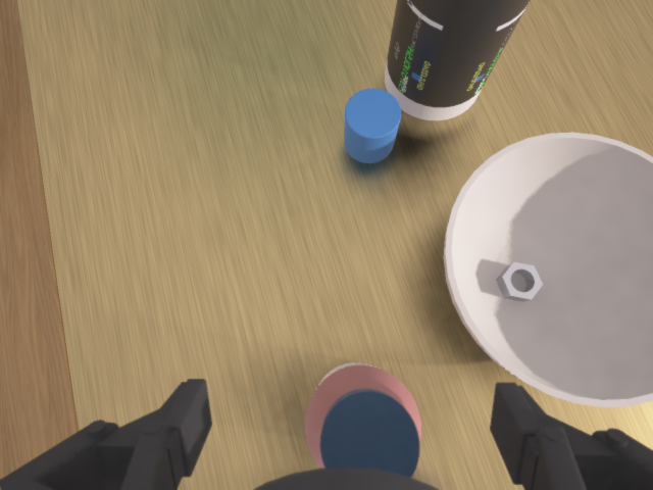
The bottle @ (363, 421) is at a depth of 12.7cm.
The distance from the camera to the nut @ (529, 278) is 23.7cm.
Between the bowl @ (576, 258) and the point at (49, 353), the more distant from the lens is the point at (49, 353).
